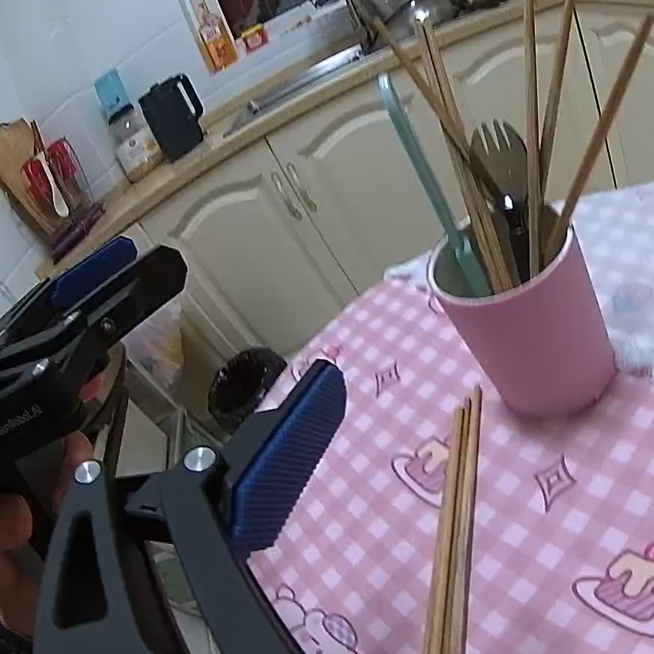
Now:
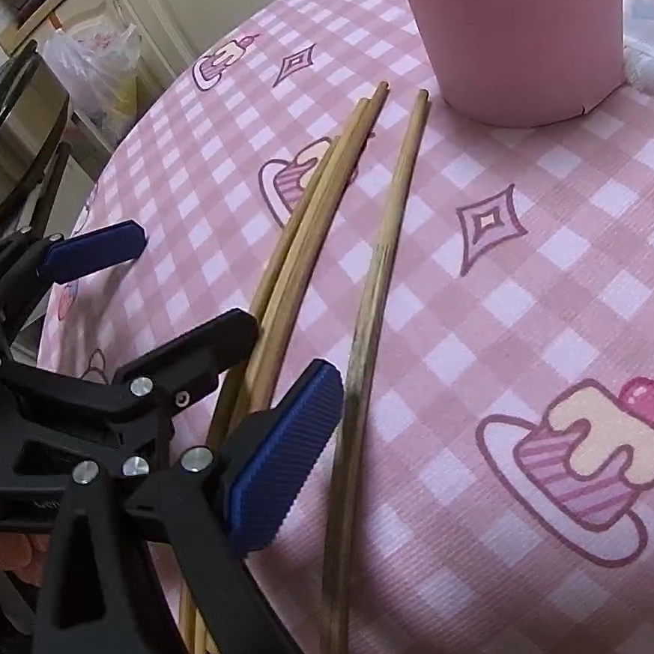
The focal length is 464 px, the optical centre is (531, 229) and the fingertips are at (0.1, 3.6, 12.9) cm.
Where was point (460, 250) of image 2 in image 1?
[542, 499]
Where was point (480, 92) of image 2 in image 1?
[532, 405]
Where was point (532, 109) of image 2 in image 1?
[564, 405]
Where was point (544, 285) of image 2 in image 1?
[593, 507]
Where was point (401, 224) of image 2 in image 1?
[502, 489]
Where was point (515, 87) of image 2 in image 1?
[552, 400]
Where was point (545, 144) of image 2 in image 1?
[576, 426]
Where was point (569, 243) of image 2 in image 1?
[602, 483]
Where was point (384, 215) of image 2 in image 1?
[491, 486]
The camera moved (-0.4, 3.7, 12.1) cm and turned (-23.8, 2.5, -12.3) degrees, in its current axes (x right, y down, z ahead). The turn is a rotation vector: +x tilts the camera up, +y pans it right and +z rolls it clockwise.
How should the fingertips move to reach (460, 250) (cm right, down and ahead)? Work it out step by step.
Same point in image 1: (542, 499)
Lens distortion: too large to triangulate
Depth ≈ 14.8 cm
Right of the camera = (x - centre x) * depth / focal length = (460 - 531) * 14.8 / 464 = -2.3 cm
Down from the camera = (y - centre y) * depth / focal length = (250 - 229) * 14.8 / 464 = 0.7 cm
From the fingertips = (right, down, depth) - fingertips = (-2.3, 0.7, 14.8) - (0.1, 3.6, 12.9) = (-2.4, -2.9, 1.9) cm
Would the fingertips close on that exact spot? no
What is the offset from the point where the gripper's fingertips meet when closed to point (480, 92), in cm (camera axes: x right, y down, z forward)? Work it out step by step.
Same point in image 1: (532, 405)
Lens distortion: too large to triangulate
Depth ≈ 16.3 cm
Right of the camera ≈ -1.9 cm
Down from the camera ≈ -5.0 cm
From the fingertips = (right, down, depth) - fingertips = (-1.9, -5.0, 16.3) - (0.1, 3.6, 12.9) = (-2.0, -8.6, 3.4) cm
Would the fingertips close on that exact spot? no
